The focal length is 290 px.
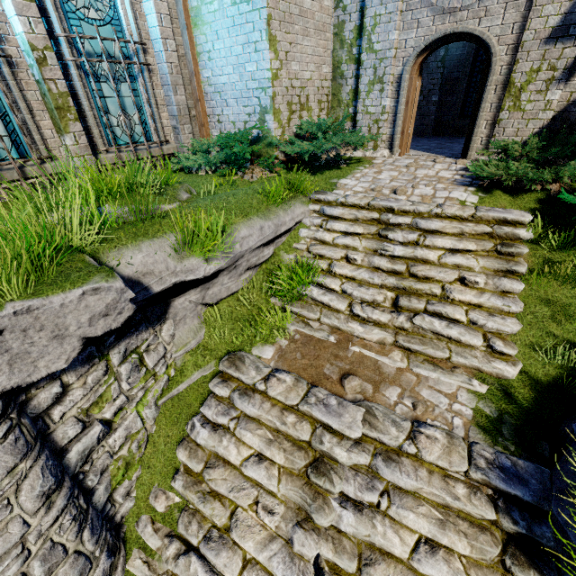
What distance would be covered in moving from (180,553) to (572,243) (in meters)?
7.85

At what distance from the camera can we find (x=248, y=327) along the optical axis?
5648 millimetres

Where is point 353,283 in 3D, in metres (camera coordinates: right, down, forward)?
(1.32, -0.08, 5.83)

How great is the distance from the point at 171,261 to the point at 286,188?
3401 millimetres

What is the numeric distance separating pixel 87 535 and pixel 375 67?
459 inches

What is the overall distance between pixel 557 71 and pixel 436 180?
10.2 ft

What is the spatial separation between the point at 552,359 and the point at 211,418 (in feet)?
17.6

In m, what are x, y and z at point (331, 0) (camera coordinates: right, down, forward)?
(1.25, -8.24, 8.26)

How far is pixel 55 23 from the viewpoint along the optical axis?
6062 mm

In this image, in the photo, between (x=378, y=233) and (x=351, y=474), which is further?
(x=378, y=233)

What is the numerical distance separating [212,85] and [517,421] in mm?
10559

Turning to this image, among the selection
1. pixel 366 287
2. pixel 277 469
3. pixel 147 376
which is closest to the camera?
pixel 277 469

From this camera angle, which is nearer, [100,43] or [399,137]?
[100,43]

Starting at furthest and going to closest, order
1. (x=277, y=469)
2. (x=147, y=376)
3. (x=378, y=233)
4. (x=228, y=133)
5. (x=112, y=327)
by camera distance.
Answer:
(x=228, y=133) → (x=378, y=233) → (x=147, y=376) → (x=277, y=469) → (x=112, y=327)

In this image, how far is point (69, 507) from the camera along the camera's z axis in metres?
3.52

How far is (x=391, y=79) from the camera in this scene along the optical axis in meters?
8.16

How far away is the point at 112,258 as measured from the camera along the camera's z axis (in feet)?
13.8

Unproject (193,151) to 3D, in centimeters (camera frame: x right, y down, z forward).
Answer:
(-286, -411, 867)

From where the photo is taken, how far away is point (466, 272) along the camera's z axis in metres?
5.31

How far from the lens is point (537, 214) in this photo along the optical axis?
5641 mm

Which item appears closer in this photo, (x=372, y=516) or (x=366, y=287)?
(x=372, y=516)

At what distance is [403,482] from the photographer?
365cm

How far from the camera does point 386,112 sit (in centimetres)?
860
